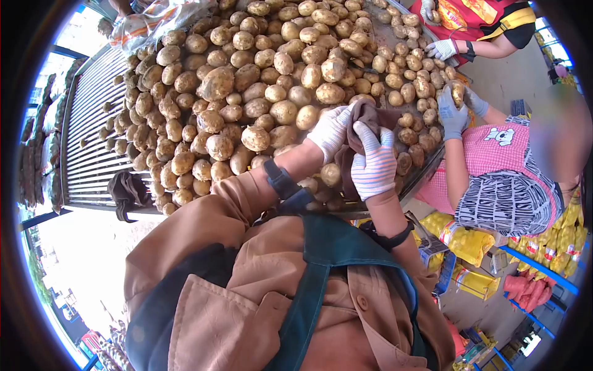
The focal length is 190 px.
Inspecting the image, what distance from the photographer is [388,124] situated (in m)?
0.359

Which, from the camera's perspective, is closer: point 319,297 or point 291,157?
point 319,297

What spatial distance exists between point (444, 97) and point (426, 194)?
0.374 meters

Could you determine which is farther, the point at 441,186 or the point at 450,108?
the point at 441,186

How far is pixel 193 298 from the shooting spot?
10.3 centimetres

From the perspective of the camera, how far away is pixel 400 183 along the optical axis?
21.26 inches

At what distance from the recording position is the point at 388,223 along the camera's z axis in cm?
32.6

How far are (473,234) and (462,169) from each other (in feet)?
3.884

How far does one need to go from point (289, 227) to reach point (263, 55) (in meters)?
0.455

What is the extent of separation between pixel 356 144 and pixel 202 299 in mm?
299

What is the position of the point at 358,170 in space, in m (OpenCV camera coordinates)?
(0.087, -0.025, 0.316)

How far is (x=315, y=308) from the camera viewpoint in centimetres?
13.4

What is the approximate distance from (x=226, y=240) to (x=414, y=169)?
23.79 inches

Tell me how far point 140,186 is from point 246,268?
0.656 meters

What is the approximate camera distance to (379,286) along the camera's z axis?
169 millimetres

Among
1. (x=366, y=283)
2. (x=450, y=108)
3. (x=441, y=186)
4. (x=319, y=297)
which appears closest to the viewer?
(x=319, y=297)

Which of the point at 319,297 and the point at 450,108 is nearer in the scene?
the point at 319,297

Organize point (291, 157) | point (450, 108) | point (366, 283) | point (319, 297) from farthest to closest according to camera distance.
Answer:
point (450, 108), point (291, 157), point (366, 283), point (319, 297)

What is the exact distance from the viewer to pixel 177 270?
0.128 m

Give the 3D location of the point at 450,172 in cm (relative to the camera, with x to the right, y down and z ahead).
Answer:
(39.2, -3.5, 41.3)

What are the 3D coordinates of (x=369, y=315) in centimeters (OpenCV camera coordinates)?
(5.9, 12.4, 14.2)

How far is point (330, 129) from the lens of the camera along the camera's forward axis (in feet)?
1.013

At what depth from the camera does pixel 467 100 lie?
1.466 feet
